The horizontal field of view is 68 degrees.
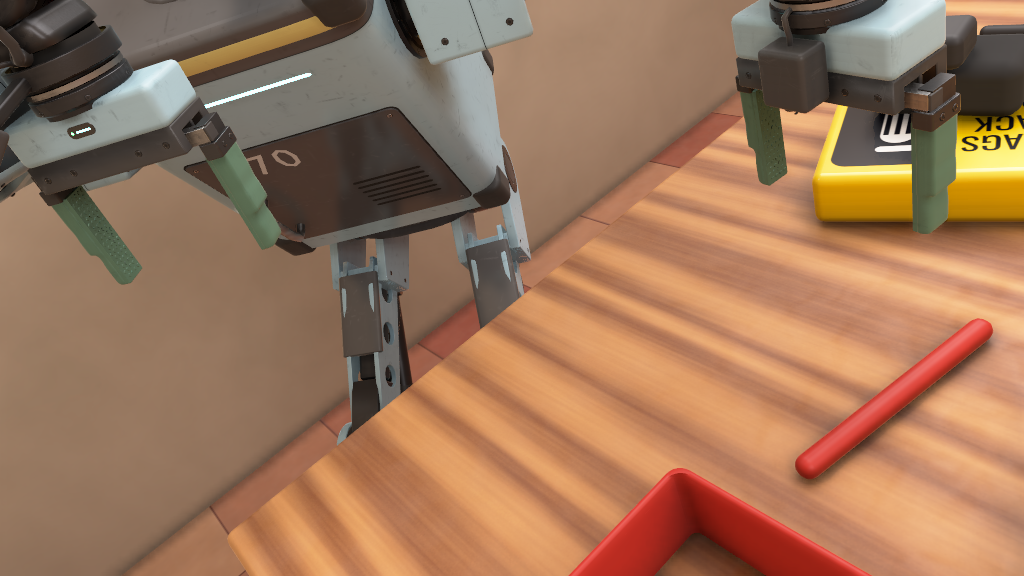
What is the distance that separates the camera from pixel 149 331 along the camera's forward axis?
1.611 m

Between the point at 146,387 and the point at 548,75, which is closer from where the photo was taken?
the point at 146,387

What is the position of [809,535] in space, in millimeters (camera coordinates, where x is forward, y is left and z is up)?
(462, -180, -149)

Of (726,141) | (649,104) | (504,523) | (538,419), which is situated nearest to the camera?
(504,523)

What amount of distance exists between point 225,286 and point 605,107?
3.905 ft

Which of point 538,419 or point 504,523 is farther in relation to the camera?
point 538,419

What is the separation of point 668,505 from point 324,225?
704 mm

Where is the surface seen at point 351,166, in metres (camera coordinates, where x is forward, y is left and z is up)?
(0.895, 0.188, 0.142)

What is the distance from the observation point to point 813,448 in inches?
19.31

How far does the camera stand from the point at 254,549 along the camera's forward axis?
599mm

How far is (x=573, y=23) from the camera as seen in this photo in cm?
208.6

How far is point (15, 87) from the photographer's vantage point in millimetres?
438

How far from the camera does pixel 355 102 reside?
2.555 ft

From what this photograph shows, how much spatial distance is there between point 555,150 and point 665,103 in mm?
467

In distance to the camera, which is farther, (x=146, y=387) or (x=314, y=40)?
(x=146, y=387)

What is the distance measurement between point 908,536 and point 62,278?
4.984ft

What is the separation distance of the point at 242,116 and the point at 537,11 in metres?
1.381

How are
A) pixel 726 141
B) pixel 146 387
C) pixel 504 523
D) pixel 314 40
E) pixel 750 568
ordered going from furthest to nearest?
pixel 146 387 > pixel 726 141 > pixel 314 40 > pixel 504 523 > pixel 750 568

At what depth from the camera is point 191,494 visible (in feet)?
5.829

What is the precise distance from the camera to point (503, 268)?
1.103 meters

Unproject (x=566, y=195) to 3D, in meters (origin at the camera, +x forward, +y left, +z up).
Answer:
(2.252, -0.160, 0.272)

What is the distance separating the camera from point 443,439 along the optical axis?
0.628 metres

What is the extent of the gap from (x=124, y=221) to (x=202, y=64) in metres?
0.963
